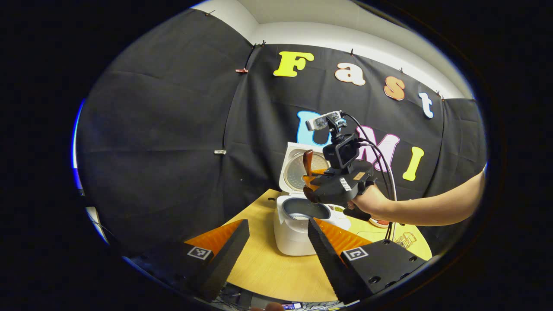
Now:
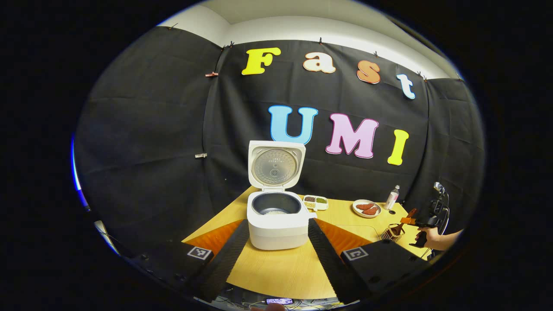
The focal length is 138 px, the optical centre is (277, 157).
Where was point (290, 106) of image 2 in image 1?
[320, 114]
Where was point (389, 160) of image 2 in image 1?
[404, 176]
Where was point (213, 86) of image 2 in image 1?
[241, 82]
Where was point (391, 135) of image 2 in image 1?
[409, 152]
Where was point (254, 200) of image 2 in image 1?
[283, 203]
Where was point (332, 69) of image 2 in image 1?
[362, 82]
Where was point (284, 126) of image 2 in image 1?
[311, 132]
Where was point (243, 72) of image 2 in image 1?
[274, 73]
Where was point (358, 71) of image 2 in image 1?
[385, 86]
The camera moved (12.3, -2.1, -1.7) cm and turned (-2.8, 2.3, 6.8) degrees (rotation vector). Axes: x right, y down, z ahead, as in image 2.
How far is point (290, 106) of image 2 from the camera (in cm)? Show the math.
Same point in image 1: (320, 114)
Lens distortion: too large to triangulate
Depth by eye ≈ 87.5 cm
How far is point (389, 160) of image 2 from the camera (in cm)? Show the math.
Same point in image 1: (404, 176)
Lens distortion: too large to triangulate
Depth by eye ≈ 76.7 cm
